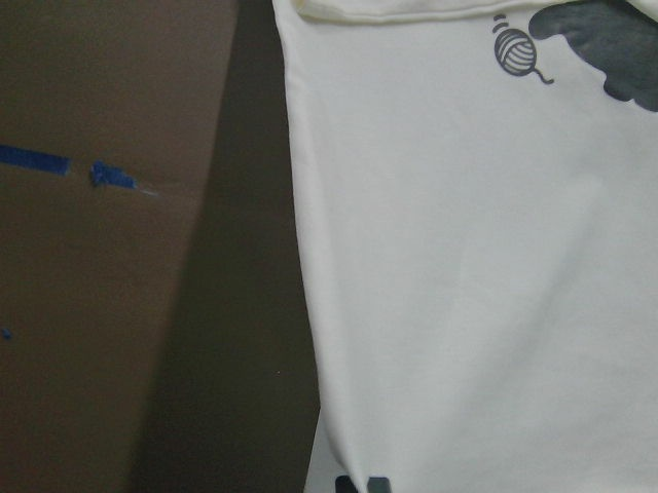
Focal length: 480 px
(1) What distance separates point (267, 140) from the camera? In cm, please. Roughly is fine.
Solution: 29 cm.
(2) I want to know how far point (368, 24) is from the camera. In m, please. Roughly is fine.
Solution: 0.28 m.
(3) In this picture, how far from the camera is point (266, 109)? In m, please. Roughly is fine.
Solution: 0.29 m.
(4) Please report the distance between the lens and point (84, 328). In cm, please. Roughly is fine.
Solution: 28 cm.
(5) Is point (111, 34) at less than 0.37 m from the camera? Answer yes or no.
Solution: Yes.
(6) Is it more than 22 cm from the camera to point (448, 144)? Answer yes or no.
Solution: Yes.
